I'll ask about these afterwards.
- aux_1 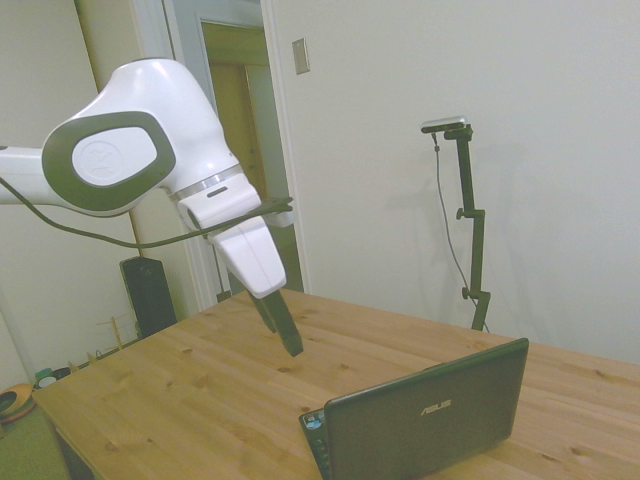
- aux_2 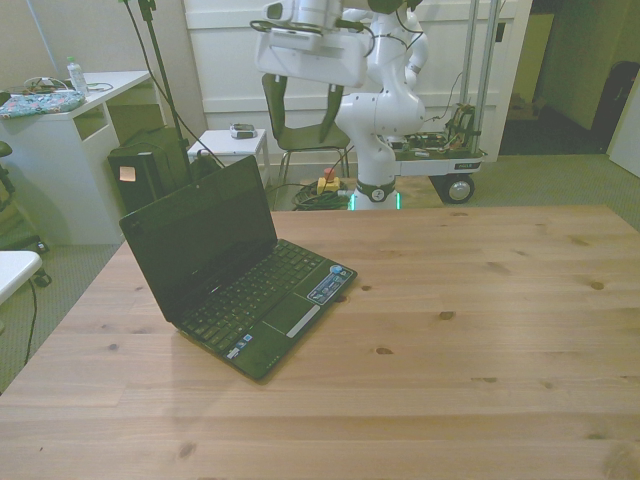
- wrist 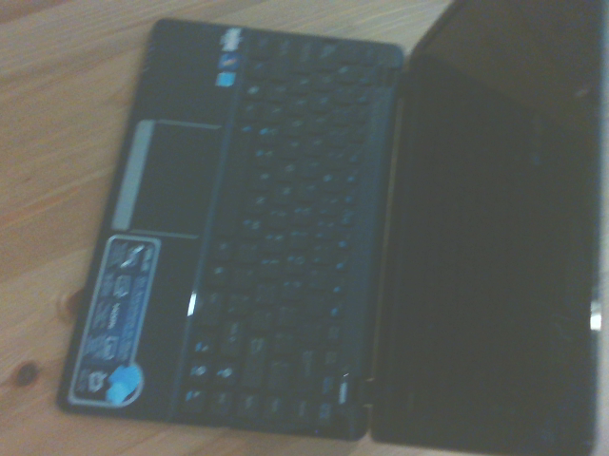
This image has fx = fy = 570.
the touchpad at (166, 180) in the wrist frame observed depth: 0.410 metres
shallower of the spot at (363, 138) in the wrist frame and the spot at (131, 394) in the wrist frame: The spot at (131, 394) in the wrist frame
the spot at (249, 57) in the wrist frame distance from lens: 0.442 metres
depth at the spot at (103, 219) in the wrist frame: 0.404 metres
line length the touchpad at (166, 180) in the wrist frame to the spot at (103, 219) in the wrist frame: 0.052 metres
